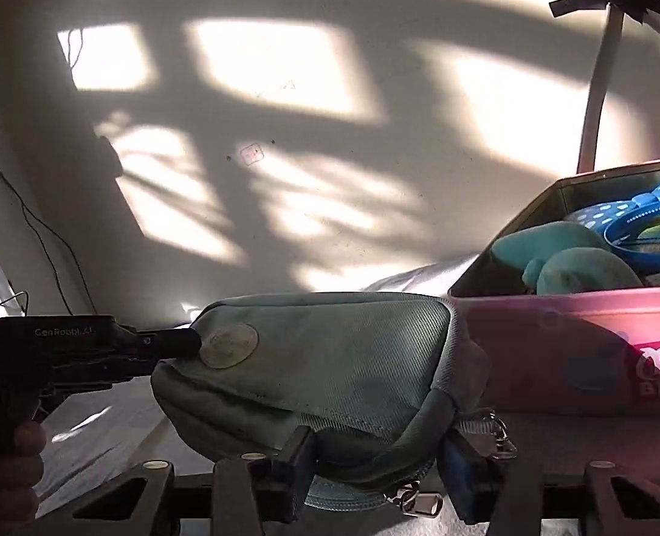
1. Along the viewing direction, how far away is the spot at pixel (x=541, y=415)? [cm]
21.3
2. Distance from camera to the spot at pixel (x=170, y=140): does it exceed 100 centimetres? Answer yes or no.
no
3. Can you tell how far the spot at pixel (x=395, y=90) is from the camera? [cm]
49.0
4. Farther one, the spot at pixel (x=63, y=422) or the spot at pixel (x=632, y=192)?
spot at pixel (x=63, y=422)
5. Estimate how far the spot at pixel (x=365, y=98) lies from the spot at pixel (x=632, y=192) in the physical scene. [cm]
31.6
6. Say the depth of the spot at pixel (x=375, y=77). [cm]
49.1
